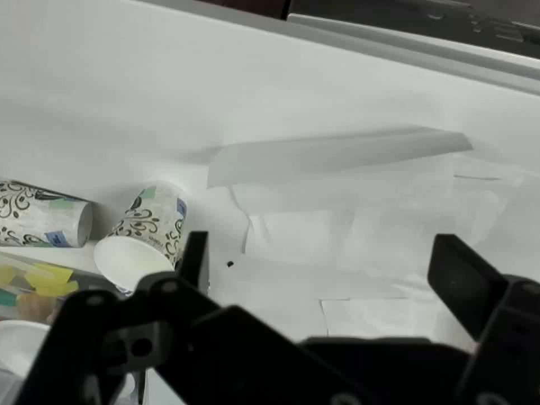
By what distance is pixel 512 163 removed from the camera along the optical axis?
1.396 feet

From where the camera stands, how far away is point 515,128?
1.317 feet

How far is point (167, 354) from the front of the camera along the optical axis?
115mm

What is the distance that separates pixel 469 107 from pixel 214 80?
0.238 meters

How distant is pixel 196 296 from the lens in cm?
10.9

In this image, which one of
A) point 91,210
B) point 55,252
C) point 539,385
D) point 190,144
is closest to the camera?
point 539,385

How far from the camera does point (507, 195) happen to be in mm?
450

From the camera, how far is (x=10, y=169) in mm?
511

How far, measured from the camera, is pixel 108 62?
1.317 feet

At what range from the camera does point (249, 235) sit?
1.747 ft

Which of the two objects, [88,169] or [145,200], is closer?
[145,200]

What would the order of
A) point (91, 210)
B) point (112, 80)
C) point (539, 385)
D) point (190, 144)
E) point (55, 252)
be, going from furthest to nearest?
point (55, 252), point (91, 210), point (190, 144), point (112, 80), point (539, 385)

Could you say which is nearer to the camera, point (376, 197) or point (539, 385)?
point (539, 385)

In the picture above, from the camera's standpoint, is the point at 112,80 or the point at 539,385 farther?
the point at 112,80

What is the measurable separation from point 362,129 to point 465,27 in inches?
5.44

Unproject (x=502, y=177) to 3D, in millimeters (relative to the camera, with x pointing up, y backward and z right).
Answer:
(25, -437, 234)

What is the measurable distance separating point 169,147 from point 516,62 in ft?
1.147

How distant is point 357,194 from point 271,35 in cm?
19.6

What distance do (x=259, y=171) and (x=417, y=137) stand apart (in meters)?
0.161

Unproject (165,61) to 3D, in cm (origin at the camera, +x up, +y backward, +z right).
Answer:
(13.7, -39.4, -10.1)

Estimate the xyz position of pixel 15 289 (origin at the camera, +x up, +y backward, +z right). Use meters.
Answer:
(-0.136, -0.614, -0.396)

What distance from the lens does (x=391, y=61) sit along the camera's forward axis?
1.222 ft
